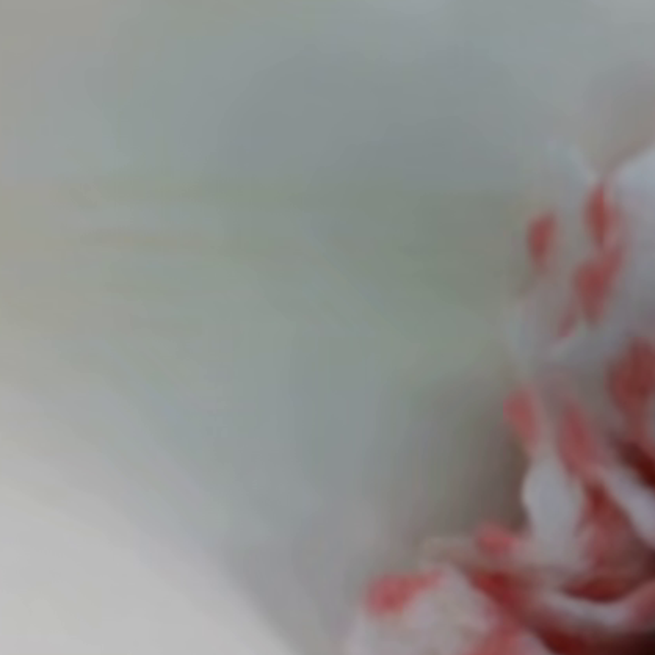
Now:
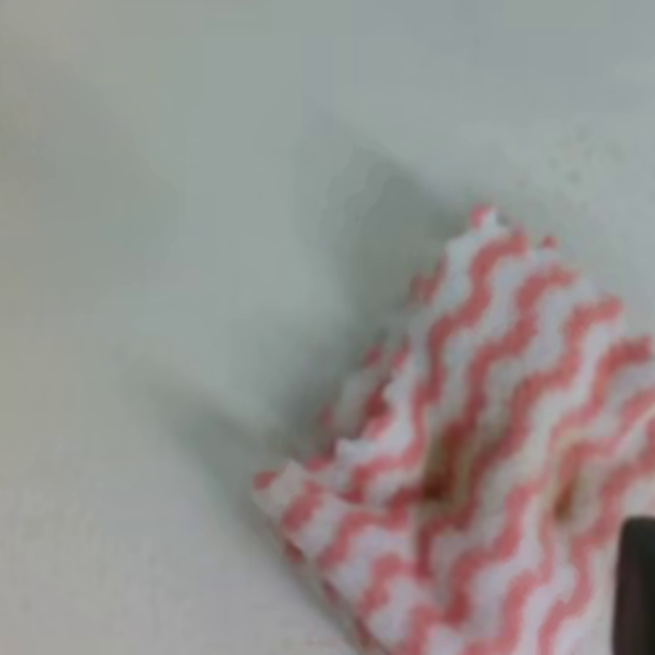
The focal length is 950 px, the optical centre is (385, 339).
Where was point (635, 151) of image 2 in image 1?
out of view
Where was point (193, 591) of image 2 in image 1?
out of view
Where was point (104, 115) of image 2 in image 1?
out of view
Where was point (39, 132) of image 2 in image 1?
out of view
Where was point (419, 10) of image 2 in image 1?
out of view
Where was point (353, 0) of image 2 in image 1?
out of view
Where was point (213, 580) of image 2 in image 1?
out of view
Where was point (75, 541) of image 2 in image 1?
out of view
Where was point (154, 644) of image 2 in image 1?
out of view
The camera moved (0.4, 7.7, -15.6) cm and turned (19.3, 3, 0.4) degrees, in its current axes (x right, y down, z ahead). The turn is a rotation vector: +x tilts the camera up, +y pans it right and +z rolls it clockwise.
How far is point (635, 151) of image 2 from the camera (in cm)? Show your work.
In image 1: out of view, so can't triangulate
Depth by eye ≈ 29.1 cm
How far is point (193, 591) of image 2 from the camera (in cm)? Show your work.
In image 1: out of view, so can't triangulate
Depth by eye ≈ 26.8 cm
